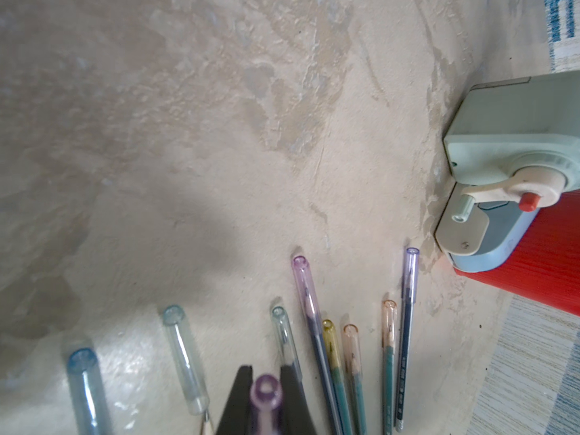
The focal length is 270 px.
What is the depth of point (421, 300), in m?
0.256
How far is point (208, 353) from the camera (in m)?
0.121
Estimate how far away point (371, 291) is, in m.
0.197
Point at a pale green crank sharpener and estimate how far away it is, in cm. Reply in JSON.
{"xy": [534, 134], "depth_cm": 16.9}
